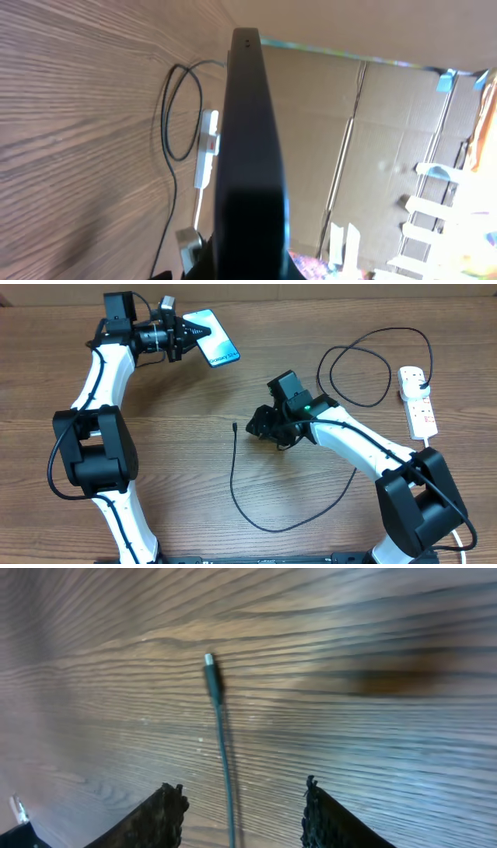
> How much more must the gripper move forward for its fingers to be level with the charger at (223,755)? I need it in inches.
3.2
